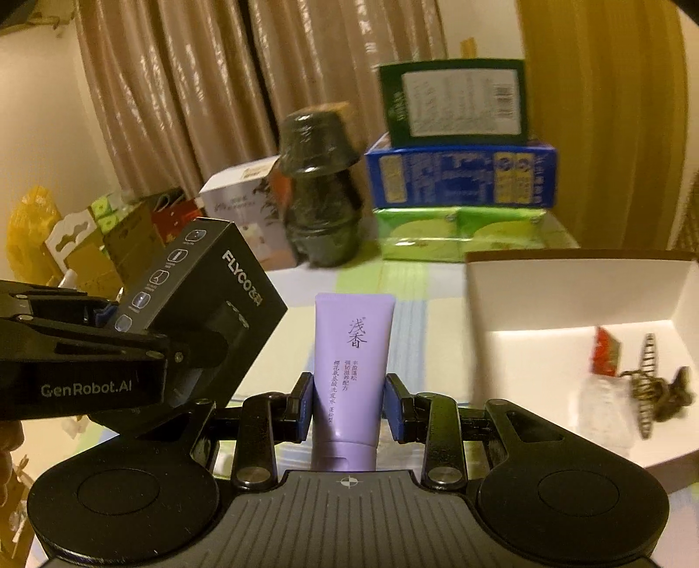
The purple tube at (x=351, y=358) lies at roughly 0.138 meters from the camera.
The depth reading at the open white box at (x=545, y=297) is 0.331 meters.
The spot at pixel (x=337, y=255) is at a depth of 0.548 meters.
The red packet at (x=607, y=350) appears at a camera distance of 0.279 meters.
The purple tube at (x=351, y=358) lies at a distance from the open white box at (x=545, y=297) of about 0.300 meters.
